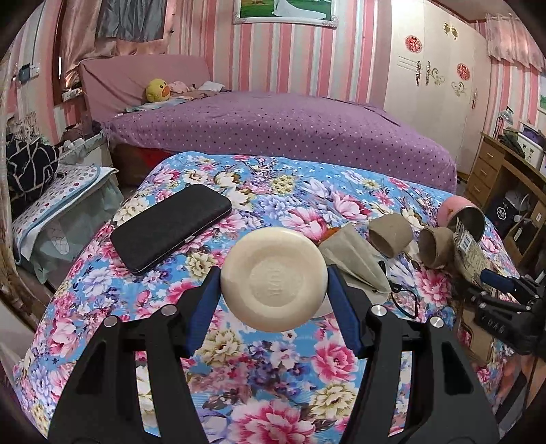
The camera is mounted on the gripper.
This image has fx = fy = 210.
Quick one: is the round cream soap bar @ column 273, row 280 under 10 cm wide?
Yep.

i need the depth for the round cream soap bar @ column 273, row 280
Use centimetres. Roughly is fine. Just the number.
10

Depth comparison between the purple bed @ column 280, row 126 and the black case @ column 171, row 229: which is farther?
purple bed

Now find how far the round cream soap bar @ column 273, row 280 is from the purple bed @ column 280, row 126. Use centimetres. Roughly is fine. Just the number.
86

I'd like the distance from the camera to the beige cloth pouch @ column 355, row 256. Use centimetres. Roughly is fine. Just the number.
18

